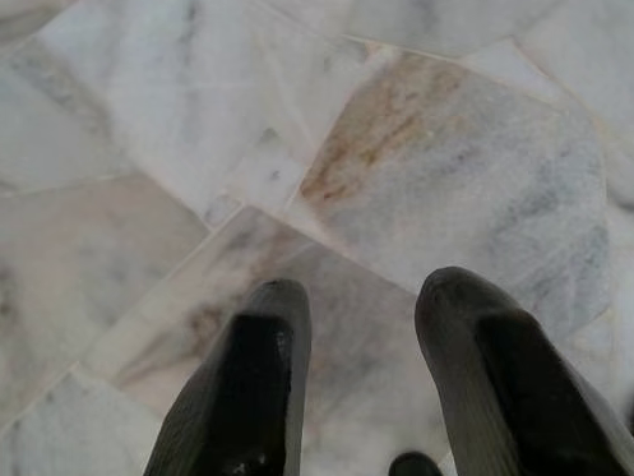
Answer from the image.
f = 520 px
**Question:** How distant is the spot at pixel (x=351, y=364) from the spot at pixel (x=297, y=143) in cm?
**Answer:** 32.5

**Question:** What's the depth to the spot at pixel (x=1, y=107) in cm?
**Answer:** 89.0

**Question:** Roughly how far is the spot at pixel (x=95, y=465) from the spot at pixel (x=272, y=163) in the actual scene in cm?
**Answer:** 48.8

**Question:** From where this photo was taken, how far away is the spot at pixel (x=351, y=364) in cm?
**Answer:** 68.8

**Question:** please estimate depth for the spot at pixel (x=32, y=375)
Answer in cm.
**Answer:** 75.8

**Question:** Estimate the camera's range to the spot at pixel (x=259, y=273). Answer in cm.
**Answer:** 73.5

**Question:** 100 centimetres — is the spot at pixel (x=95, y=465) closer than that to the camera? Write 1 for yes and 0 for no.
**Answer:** 1

